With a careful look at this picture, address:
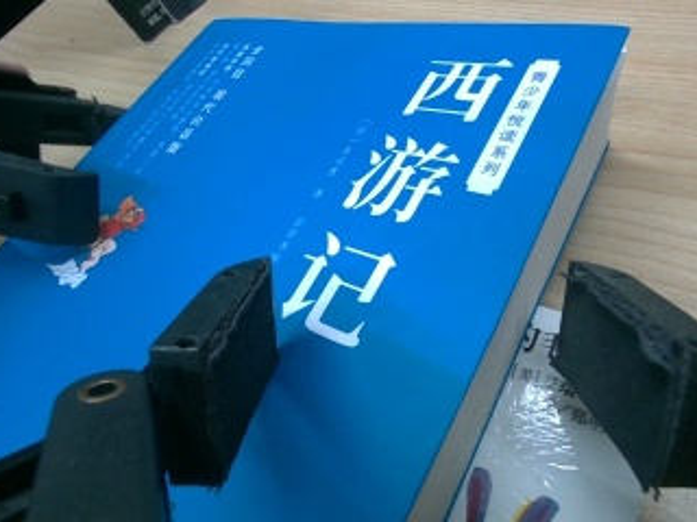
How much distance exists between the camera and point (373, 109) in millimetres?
125

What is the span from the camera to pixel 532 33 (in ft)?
0.395

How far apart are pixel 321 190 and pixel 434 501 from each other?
70 mm

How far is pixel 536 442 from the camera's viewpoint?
10.6 cm

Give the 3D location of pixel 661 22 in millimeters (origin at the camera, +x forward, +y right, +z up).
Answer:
(169, 118, 90)

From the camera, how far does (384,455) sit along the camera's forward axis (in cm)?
7.4

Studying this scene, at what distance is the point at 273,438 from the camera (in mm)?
82

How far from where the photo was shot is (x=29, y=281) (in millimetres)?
144

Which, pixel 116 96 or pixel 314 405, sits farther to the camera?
pixel 116 96

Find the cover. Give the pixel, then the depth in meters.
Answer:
(373, 164), 0.110 meters

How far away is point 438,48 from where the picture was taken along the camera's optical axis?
13.0 centimetres

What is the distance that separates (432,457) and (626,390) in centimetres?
3.2

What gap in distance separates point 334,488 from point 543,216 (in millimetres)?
61

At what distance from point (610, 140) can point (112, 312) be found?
15.7 centimetres

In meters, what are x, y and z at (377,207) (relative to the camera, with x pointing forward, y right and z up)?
(0.101, 0.006, 0.011)

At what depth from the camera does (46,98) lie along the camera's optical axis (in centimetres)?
20.0

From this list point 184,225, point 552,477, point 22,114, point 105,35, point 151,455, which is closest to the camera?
point 151,455

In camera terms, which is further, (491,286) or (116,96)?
(116,96)
